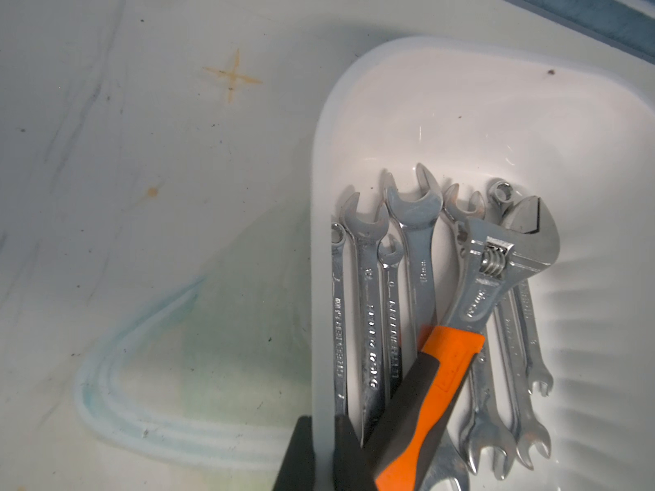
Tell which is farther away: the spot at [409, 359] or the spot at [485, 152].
the spot at [485, 152]
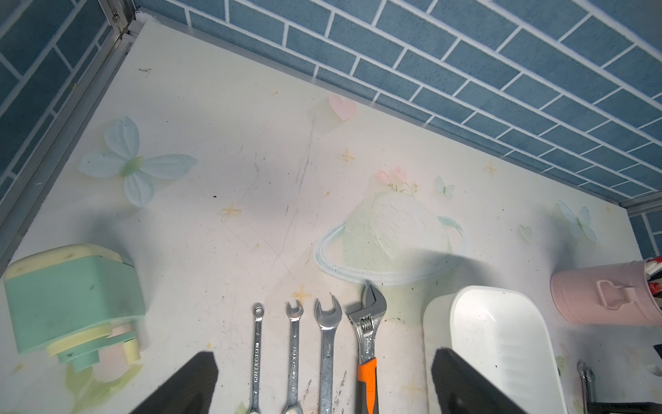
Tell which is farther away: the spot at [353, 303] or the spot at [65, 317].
the spot at [353, 303]
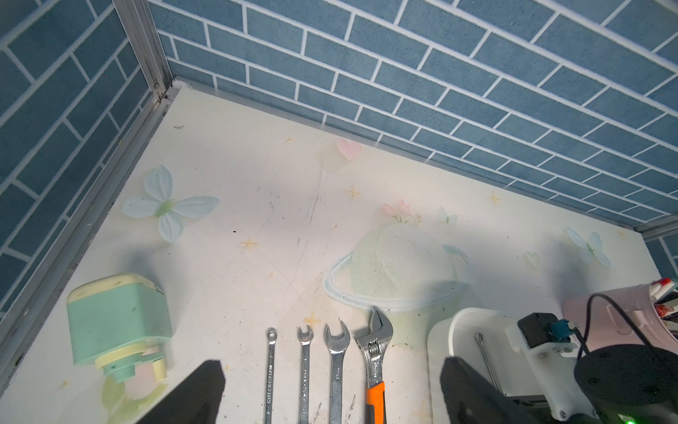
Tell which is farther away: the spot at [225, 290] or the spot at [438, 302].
the spot at [438, 302]
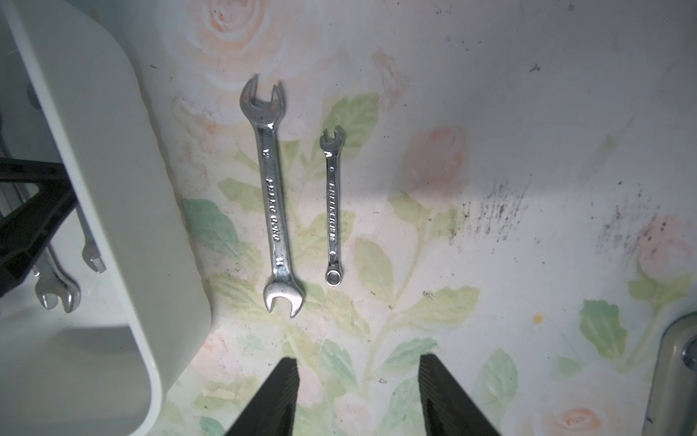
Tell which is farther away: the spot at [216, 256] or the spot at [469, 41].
the spot at [216, 256]
